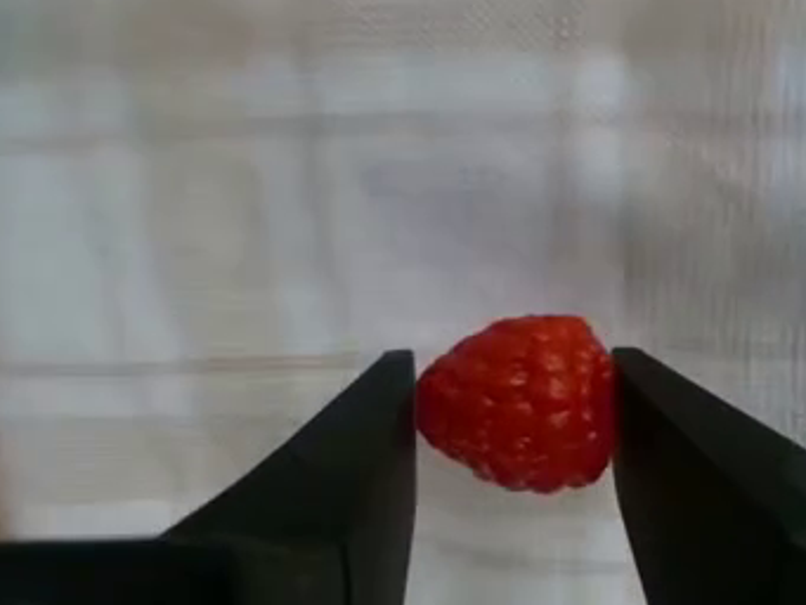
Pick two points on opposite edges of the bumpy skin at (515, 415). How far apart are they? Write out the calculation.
Physical size: about 2.1 cm
Endpoints: (515, 320), (515, 488)
Size in pixels = 488 - 320 = 168 px
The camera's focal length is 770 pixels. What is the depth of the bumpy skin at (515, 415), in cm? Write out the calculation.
Depth = focal length * physical size / size in pixels = 770 * 2.1 / 168 = 9.6 cm
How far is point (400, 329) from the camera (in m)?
0.12
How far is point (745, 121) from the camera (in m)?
0.10
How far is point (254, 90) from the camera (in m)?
0.12
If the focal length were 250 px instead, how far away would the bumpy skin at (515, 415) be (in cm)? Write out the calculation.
Depth = focal length * physical size / size in pixels = 250 * 2.1 / 168 = 3.1 cm
